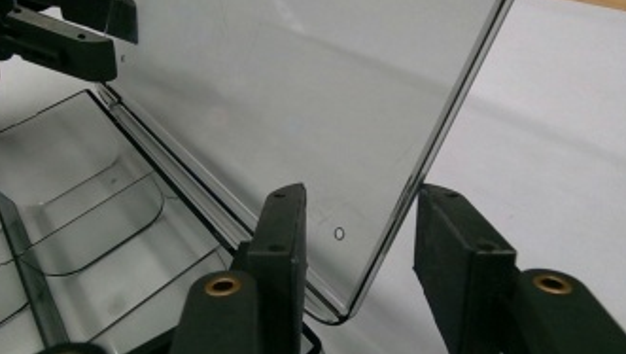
How far would I have to move to get from the point at <80, 269> to the point at <564, 17> in a straight line?
[A] 29.8 in [B] 19.1 in [C] 12.2 in
[C]
Guess how far the point at <564, 17> is from the lens.
[A] 10.2 in [B] 6.5 in [C] 2.6 in [D] 4.1 in
[A]
depth from camera for the point at <621, 171>
[A] 4.1 in [B] 6.7 in
[B]
What's the depth to the point at <110, 127>?
[A] 15.2 in [B] 8.6 in
[B]
Say the depth of the point at <488, 188>.
[A] 14.8 in [B] 4.8 in [C] 7.0 in [D] 10.1 in
[C]
Of the point at <80, 171> and the point at <80, 269>, is the latter farther from the camera?
[A] Yes [B] No
[B]
How much distance separates the camera from the point at <67, 271>?
[A] 7.0 in [B] 3.8 in [C] 2.1 in
[A]
